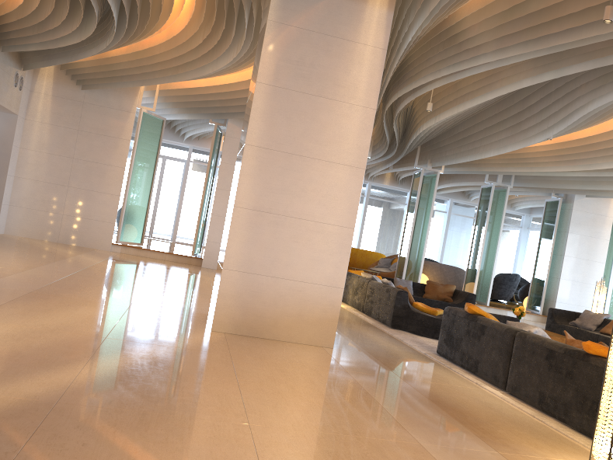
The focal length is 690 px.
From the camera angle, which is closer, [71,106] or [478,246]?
[71,106]

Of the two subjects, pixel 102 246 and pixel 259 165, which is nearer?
pixel 259 165

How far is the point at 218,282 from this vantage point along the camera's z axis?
23.2 ft

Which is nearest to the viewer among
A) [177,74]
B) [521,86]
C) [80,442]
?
[80,442]

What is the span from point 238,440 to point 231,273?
352cm

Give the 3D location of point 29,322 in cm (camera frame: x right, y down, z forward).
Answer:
(-223, 75, 573)

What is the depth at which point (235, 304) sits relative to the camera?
6898 mm

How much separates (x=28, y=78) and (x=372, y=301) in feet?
31.6

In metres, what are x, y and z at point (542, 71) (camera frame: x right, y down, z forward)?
(2.90, -1.94, 8.32)

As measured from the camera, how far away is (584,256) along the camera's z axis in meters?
17.9

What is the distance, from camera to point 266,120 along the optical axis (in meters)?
6.92

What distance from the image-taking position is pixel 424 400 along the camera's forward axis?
5.19 meters

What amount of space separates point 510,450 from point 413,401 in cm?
108

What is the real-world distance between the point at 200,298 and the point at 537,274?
12060 millimetres

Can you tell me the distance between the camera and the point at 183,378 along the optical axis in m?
4.63

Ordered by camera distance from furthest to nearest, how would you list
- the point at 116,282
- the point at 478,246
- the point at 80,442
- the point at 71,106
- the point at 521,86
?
the point at 478,246 → the point at 71,106 → the point at 116,282 → the point at 521,86 → the point at 80,442

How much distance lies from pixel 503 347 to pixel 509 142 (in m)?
7.76

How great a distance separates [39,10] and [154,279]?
4765 mm

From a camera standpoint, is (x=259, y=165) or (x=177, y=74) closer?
(x=259, y=165)

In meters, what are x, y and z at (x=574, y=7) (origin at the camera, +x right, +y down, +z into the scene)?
(2.58, -2.15, 6.51)

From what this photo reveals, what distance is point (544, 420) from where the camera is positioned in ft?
16.7

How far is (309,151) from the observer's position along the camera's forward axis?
22.9 ft

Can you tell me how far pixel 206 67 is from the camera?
39.0 feet
